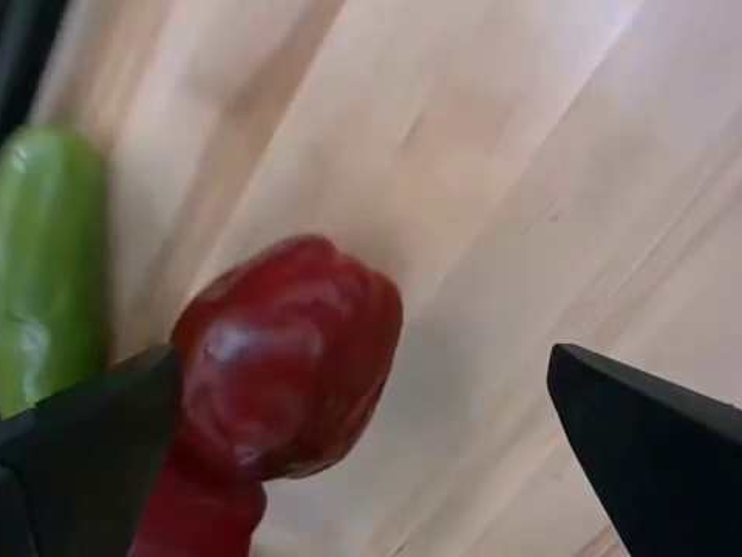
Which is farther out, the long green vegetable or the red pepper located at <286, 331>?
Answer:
long green vegetable
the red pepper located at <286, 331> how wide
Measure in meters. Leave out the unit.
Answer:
0.067
